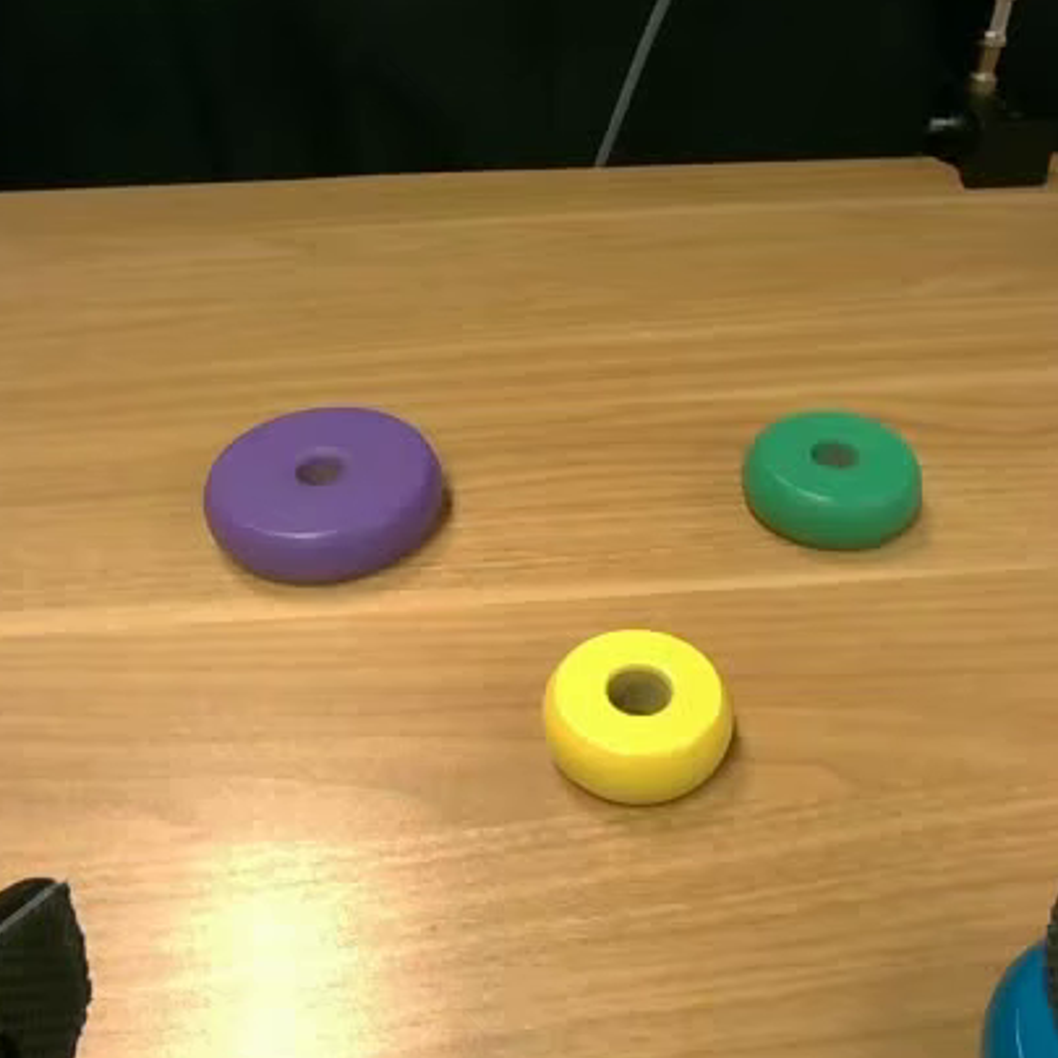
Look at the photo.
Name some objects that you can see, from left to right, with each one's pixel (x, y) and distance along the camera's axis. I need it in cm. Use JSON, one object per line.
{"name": "purple ring", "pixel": [317, 495], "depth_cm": 32.0}
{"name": "yellow ring", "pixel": [612, 753], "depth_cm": 24.5}
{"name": "green ring", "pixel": [816, 479], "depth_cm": 32.5}

